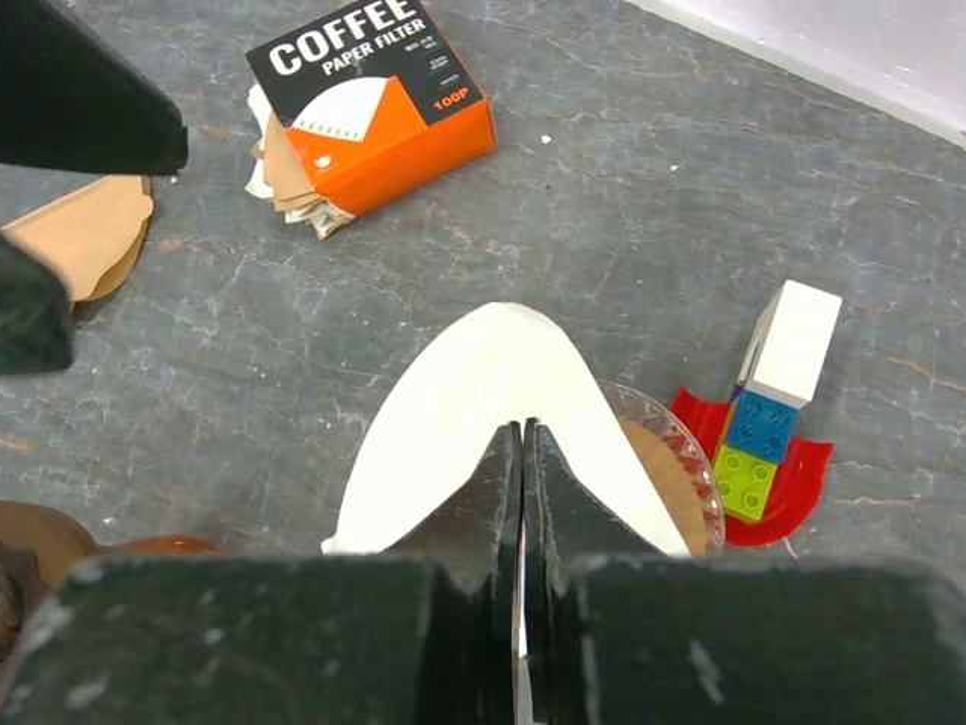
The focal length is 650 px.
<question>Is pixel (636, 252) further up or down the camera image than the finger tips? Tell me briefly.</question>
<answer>Pixel (636, 252) is further up in the camera image.</answer>
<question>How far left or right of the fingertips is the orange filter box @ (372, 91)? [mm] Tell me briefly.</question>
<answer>Estimate: 108 millimetres to the left.</answer>
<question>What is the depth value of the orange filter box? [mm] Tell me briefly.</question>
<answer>Looks like 448 millimetres.</answer>
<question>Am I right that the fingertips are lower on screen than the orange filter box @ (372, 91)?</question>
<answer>Yes.</answer>
